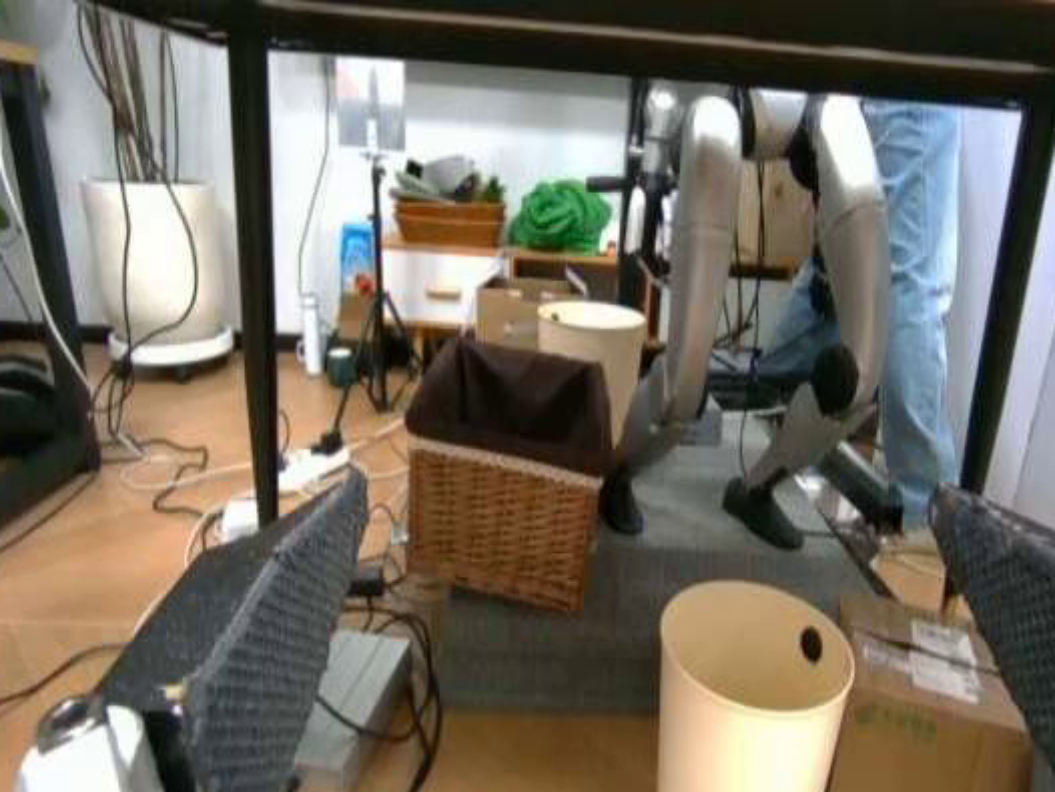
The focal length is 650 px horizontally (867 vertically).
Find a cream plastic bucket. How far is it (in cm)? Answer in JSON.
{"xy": [751, 744], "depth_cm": 69.0}
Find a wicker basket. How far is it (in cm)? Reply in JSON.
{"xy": [508, 500], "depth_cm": 102.7}
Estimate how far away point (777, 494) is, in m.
1.51
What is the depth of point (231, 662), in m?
0.08
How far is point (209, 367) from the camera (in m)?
2.46
